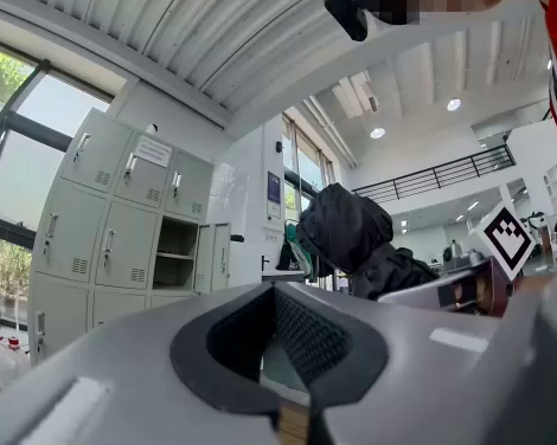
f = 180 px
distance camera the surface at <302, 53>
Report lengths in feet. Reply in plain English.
The surface at <302, 53> sits about 4.2 ft away.
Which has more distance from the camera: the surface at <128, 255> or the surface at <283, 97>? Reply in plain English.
The surface at <283, 97> is further away.
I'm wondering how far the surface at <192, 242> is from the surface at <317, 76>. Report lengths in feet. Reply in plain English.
Around 5.9 ft, point to point.
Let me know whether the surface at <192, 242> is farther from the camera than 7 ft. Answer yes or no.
no
